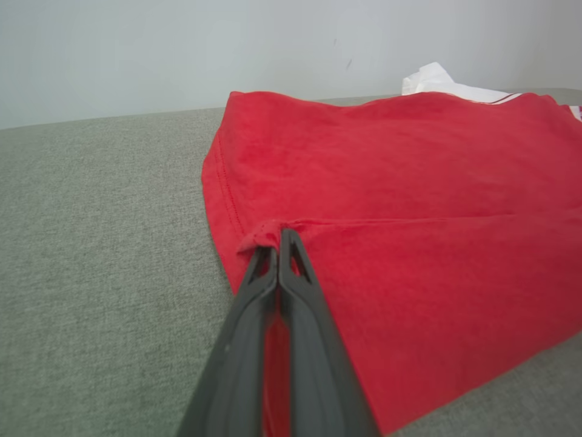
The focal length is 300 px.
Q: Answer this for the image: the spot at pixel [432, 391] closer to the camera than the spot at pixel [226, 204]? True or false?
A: true
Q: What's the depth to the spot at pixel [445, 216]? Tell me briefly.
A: Close to 18.9 cm.
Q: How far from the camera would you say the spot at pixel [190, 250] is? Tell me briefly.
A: Looks like 15.5 cm.
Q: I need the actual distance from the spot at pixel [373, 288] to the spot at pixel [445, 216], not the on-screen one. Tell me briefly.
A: Estimated: 8.0 cm.
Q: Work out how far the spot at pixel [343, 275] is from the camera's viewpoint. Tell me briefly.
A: 14.7 cm, roughly.
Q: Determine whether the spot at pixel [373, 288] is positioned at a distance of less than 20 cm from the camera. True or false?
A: true
